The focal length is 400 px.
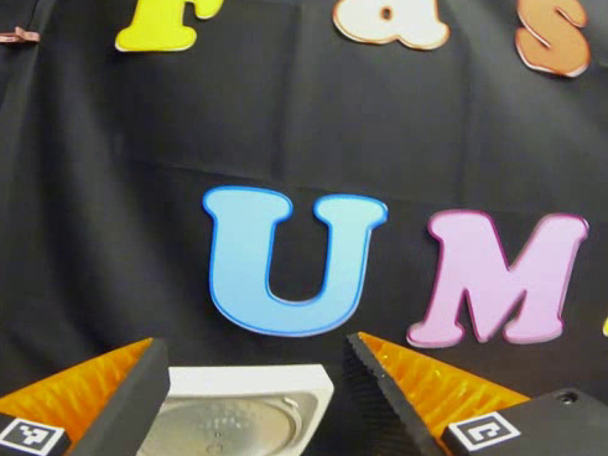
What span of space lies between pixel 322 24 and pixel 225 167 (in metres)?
0.374

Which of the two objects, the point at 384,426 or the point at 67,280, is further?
the point at 67,280

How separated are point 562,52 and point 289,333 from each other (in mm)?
865

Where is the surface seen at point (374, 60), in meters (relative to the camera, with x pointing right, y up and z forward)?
(0.144, 0.354, 0.684)

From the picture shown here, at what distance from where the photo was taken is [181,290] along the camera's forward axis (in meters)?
0.723

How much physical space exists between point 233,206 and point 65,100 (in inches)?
17.56

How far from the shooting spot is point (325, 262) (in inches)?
28.20

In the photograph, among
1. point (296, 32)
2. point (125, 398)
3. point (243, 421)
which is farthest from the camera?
point (296, 32)

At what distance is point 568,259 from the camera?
67.2cm

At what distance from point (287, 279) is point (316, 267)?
57 mm

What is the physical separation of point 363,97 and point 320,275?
0.379m

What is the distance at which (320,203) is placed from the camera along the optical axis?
2.313 ft

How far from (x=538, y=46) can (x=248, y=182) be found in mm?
692

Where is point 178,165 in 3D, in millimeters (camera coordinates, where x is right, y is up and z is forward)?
(-233, 130, 703)

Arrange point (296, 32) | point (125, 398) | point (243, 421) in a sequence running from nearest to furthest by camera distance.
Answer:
point (125, 398) < point (243, 421) < point (296, 32)

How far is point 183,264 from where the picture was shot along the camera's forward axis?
0.719 metres

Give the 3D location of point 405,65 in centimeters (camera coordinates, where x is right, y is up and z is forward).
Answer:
(20.5, 34.3, 68.3)

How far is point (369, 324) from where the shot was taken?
28.46 inches

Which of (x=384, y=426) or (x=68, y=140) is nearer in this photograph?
(x=384, y=426)

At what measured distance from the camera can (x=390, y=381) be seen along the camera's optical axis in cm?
11.7

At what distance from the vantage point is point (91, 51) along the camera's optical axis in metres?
0.680

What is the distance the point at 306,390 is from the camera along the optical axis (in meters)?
0.389
